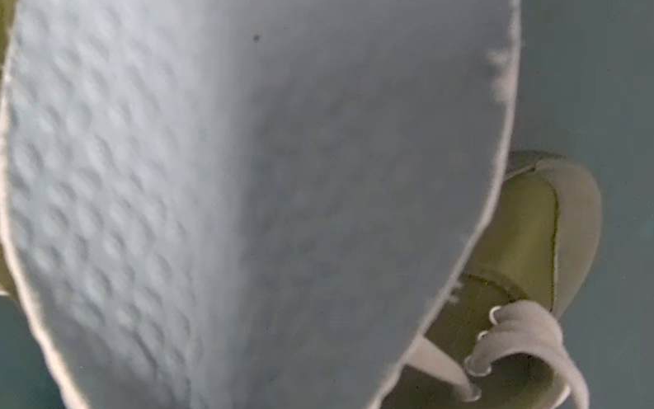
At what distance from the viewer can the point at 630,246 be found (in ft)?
1.36

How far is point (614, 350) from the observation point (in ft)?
1.49

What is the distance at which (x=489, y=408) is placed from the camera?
7.23 inches

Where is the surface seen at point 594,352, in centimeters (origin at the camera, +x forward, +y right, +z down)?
(43.4, 17.9, 9.9)

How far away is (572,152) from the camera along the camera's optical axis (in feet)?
1.12

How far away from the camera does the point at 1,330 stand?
16.1cm

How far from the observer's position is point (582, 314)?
40.4cm

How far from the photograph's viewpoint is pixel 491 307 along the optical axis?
219 millimetres

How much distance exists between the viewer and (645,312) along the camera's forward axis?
1.519 ft

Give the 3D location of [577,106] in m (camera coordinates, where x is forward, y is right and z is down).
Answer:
(0.332, 0.122, -0.044)

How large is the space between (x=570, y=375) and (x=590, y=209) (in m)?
0.13

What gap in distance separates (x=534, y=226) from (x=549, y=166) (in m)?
0.03

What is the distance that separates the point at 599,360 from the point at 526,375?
0.939 feet

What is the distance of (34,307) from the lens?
0.246ft

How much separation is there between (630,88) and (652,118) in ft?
0.11

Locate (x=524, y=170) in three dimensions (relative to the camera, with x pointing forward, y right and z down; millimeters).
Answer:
(277, 83, -12)
